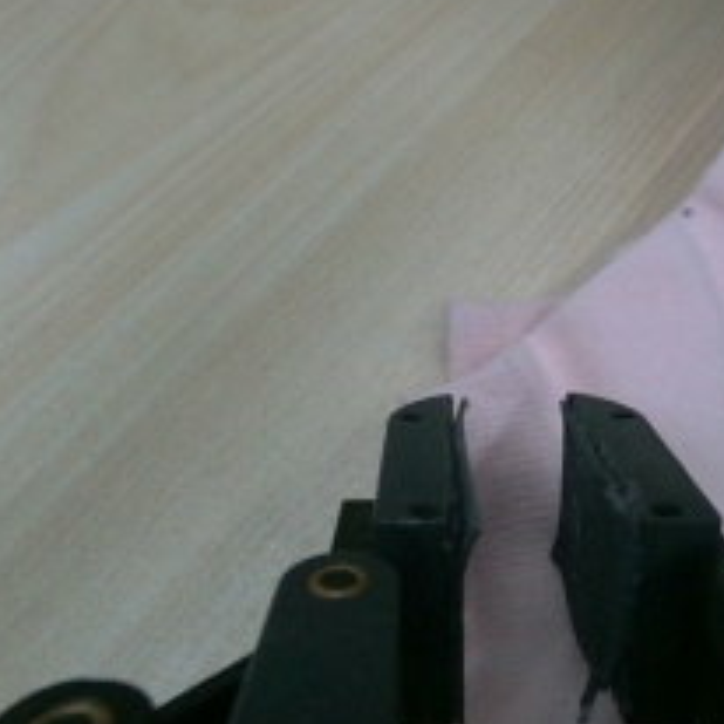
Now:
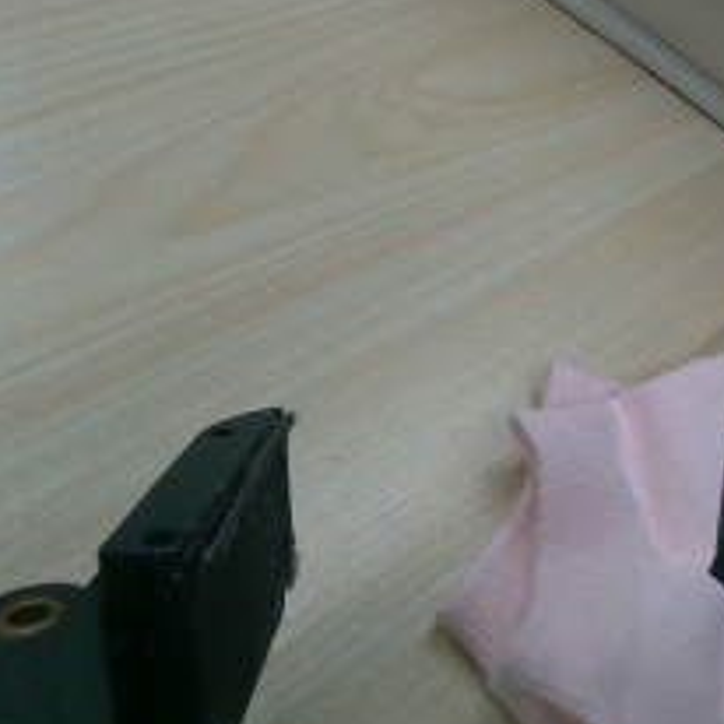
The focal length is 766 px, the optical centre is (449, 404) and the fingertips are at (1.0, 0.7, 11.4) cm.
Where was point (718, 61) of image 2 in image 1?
out of view
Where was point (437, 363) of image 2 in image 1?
[311, 320]
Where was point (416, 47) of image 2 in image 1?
out of view
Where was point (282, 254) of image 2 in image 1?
[107, 239]
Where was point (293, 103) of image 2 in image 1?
[86, 41]
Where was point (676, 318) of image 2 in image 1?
[598, 169]
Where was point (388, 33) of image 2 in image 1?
out of view
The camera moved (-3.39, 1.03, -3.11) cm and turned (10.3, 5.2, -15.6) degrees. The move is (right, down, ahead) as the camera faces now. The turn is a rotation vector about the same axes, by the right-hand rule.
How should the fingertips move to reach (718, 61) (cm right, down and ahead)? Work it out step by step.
Same point in image 1: out of view, so can't triangulate
Depth ≈ 22.9 cm
Right of the camera ≈ 8.1 cm
Down from the camera ≈ -10.4 cm
From the fingertips = (right, down, depth) - fingertips = (8.1, -10.4, 22.9) - (1.0, 0.7, 11.4) = (7.1, -11.1, 11.5) cm
Between the fingers? no
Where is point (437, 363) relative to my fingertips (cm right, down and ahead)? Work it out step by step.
Same point in image 1: (311, 320)
Lens distortion: small
Corrected for the turn = (311, 320) rotated by (-10.3, -5.2, 15.6) degrees = (249, 412)
Disparity in x = 249 - 437 = -188 px
Pixels from centre = 249 - 449 = -200 px
Depth = (focal length × move right - pixels from centre × move ahead) / disparity = (766 × (-3.39) - (-200) × (-3.11)) / (-188) = (-2596.74 - 622) / (-188) = -3218.74 / (-188) = 17.1 cm
Right of the camera = (x - centre x) × depth / focal length = (437 - 449) × 17.1 / 766 = -0.3 cm
Down from the camera = (y - centre y) × depth / focal length = (363 - 404) × 17.1 / 766 = -0.9 cm
From the fingertips = (right, down, depth) - fingertips = (-0.3, -0.9, 17.1) - (1.0, 0.7, 11.4) = (-1.3, -1.6, 5.7) cm
Between the fingers? no
